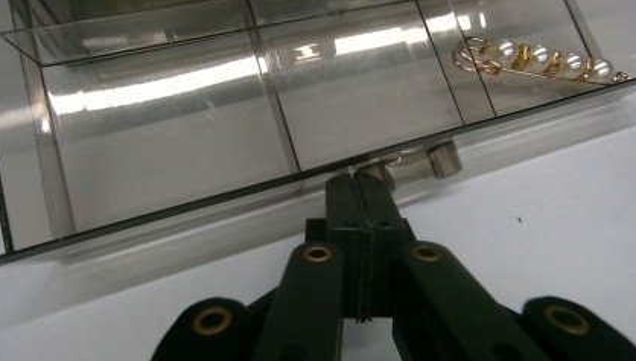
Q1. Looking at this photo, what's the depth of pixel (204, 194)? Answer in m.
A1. 0.119 metres

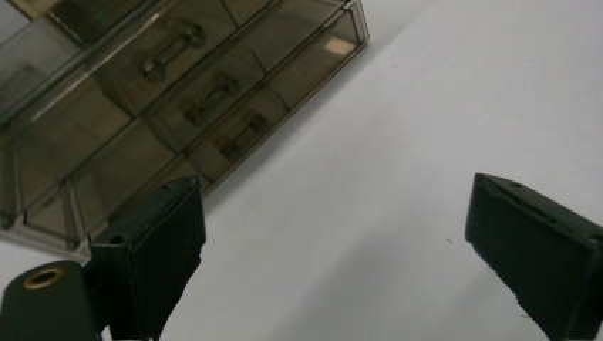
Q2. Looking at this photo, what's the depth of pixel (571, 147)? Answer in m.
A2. 0.142 metres

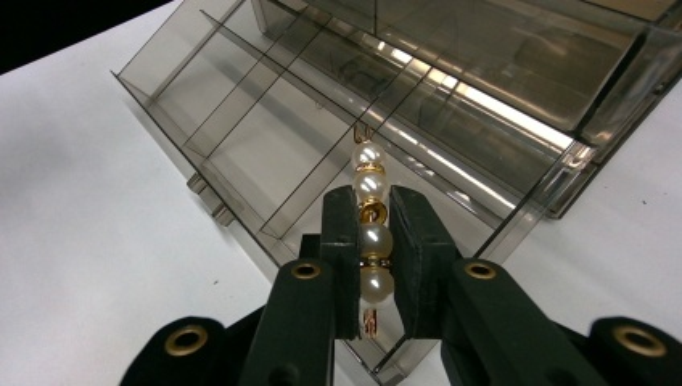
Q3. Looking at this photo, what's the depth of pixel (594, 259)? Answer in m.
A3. 0.145 metres

